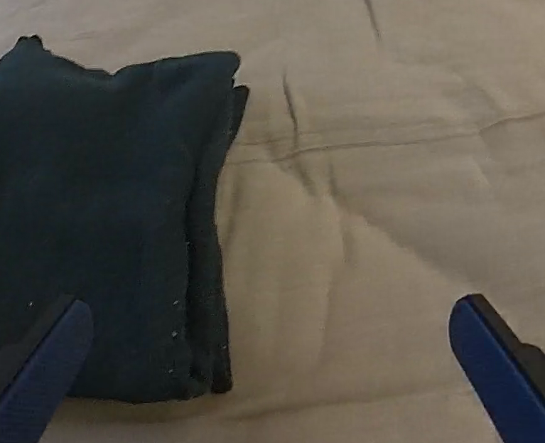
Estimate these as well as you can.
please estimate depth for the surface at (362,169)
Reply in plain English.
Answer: In camera coordinates, the surface at (362,169) has a depth of 279mm.
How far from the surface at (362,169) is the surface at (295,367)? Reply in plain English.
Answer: Going straight from the surface at (295,367) to the surface at (362,169) covers 135mm.
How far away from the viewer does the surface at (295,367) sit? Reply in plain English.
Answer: From the viewpoint of this photo, the surface at (295,367) is 209mm away.
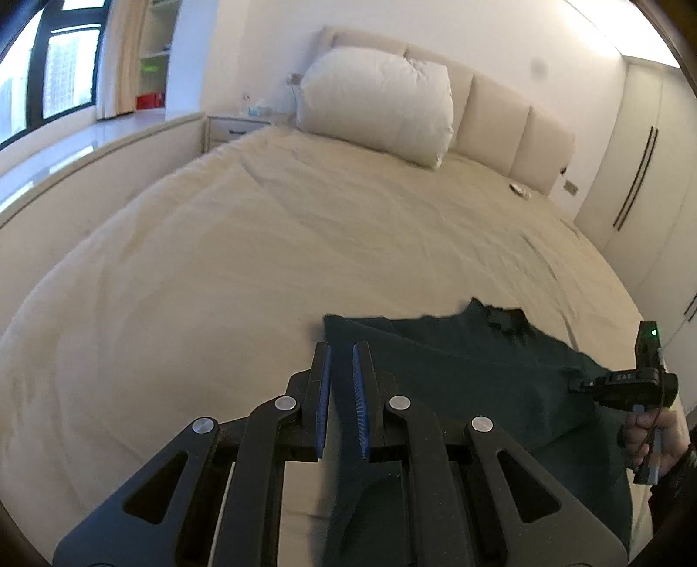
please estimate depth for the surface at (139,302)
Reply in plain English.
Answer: In camera coordinates, the surface at (139,302) has a depth of 281mm.
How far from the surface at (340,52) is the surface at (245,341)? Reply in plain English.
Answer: Going straight from the surface at (245,341) to the surface at (340,52) covers 1262mm.
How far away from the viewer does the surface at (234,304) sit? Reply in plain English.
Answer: From the viewpoint of this photo, the surface at (234,304) is 325mm away.
